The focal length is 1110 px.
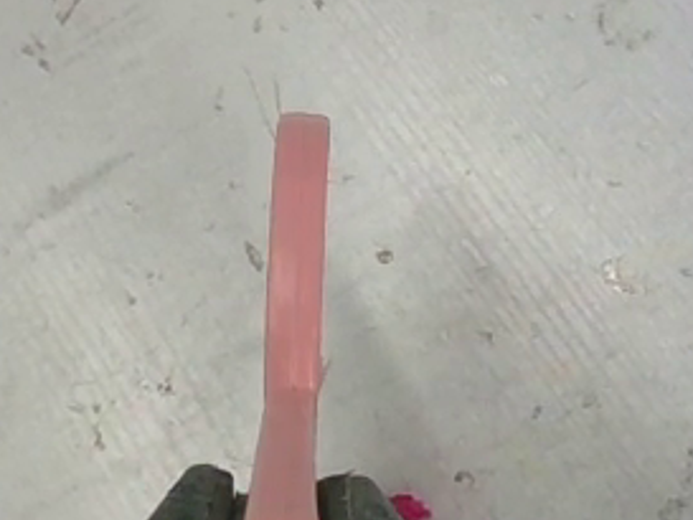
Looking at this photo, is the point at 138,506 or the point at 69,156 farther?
the point at 69,156

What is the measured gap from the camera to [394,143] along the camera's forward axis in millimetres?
380

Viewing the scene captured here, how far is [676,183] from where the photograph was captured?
362 millimetres

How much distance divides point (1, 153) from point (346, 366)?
15.2 cm

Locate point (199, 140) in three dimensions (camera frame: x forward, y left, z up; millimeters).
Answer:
(392, 52, 41)

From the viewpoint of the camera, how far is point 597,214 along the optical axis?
0.364 metres

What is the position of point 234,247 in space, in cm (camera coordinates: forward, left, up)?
(38.1, 3.9, 0.4)

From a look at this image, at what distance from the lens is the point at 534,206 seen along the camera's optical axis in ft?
1.207

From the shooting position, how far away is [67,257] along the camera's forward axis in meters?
0.390

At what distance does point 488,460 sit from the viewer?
1.153 feet

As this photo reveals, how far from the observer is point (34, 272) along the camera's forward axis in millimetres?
391

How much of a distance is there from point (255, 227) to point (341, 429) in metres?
0.076

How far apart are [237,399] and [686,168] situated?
165 mm

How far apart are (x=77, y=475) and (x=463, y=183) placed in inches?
6.48

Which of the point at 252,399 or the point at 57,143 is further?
the point at 57,143

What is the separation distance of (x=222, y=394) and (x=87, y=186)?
0.298 feet

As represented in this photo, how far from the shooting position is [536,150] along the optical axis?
1.219 ft

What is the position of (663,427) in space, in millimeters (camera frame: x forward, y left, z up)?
(345, -99, -53)

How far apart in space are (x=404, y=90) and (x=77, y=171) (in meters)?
0.120

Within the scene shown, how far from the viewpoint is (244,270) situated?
0.379m

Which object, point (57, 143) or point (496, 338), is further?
point (57, 143)
